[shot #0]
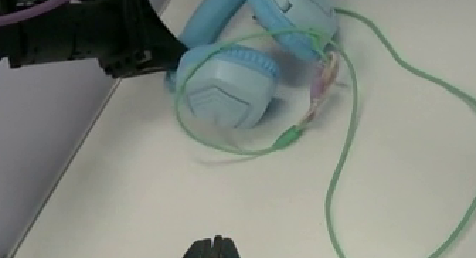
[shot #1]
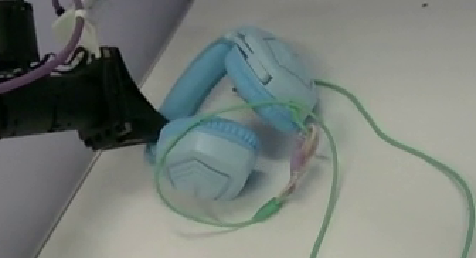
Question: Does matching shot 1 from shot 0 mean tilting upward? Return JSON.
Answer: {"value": "yes"}

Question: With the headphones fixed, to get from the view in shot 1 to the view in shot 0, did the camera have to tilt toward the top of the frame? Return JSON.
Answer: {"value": "no"}

